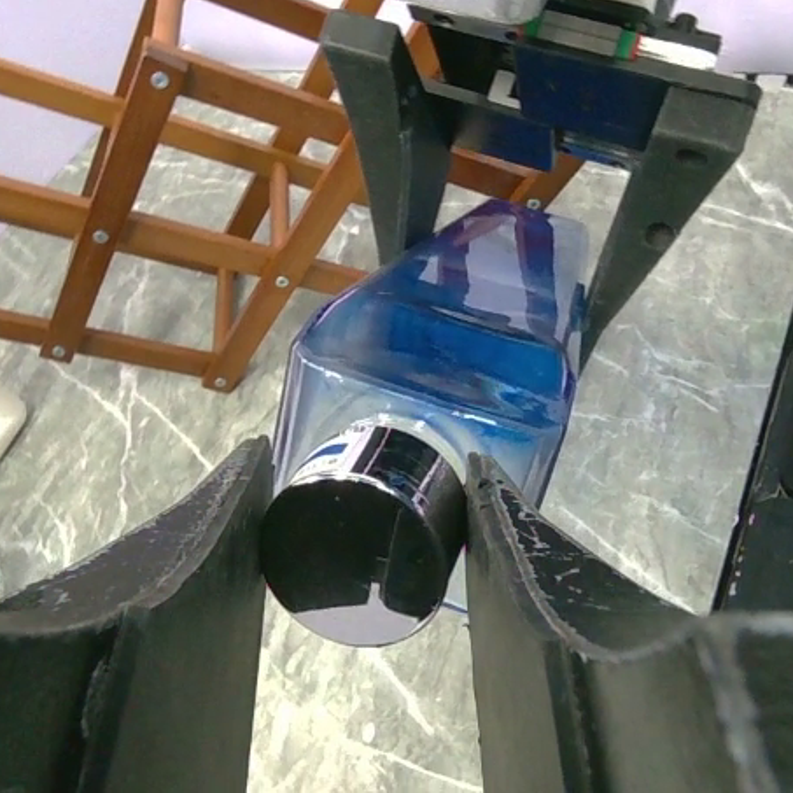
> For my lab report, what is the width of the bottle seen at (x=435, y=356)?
60 millimetres
